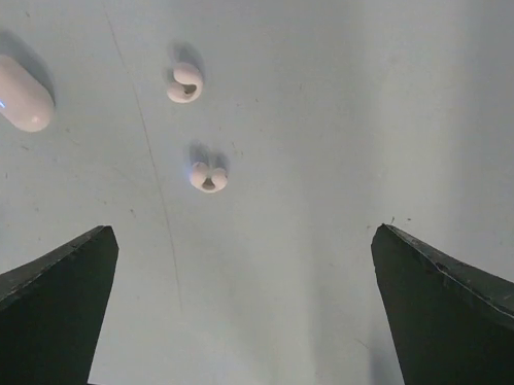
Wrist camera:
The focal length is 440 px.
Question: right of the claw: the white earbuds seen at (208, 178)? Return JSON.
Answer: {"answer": false}

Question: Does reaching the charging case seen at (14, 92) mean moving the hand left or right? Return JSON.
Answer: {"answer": "left"}

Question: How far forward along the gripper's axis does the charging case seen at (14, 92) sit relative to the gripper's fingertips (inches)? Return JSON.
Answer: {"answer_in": 7.0}

